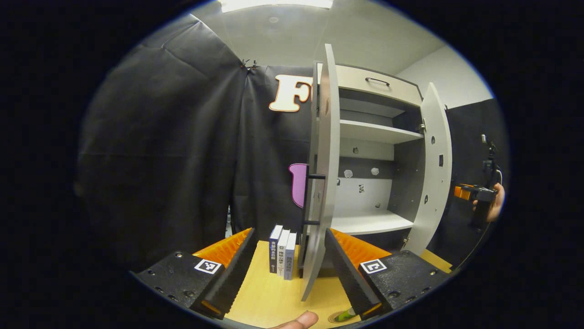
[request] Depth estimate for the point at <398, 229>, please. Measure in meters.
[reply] 0.440 m.
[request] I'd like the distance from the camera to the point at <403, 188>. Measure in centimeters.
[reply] 57.1 cm.
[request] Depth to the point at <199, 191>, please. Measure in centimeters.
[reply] 51.9 cm.
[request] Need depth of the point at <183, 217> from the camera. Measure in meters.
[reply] 0.420 m.
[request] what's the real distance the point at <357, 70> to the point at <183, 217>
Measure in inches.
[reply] 38.2 in.
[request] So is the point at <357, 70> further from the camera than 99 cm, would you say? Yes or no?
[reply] No.
